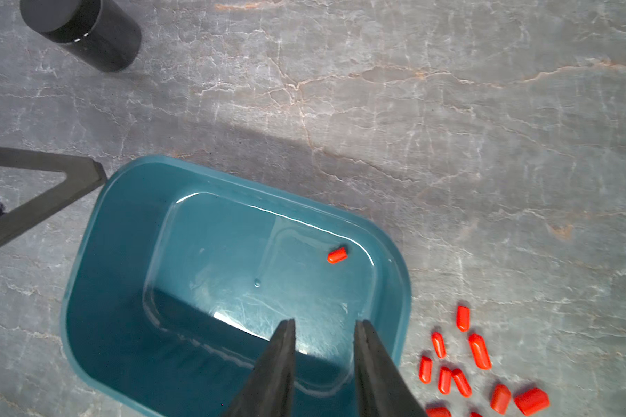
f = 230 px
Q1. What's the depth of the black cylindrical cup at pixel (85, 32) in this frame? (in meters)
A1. 0.212 m.

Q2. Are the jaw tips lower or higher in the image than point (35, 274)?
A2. Lower.

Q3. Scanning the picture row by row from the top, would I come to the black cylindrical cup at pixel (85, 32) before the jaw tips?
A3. Yes.

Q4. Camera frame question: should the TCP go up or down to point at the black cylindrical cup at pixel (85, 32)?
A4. Up.

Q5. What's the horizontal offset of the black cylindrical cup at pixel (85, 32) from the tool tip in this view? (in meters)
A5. Left by 0.218 m.

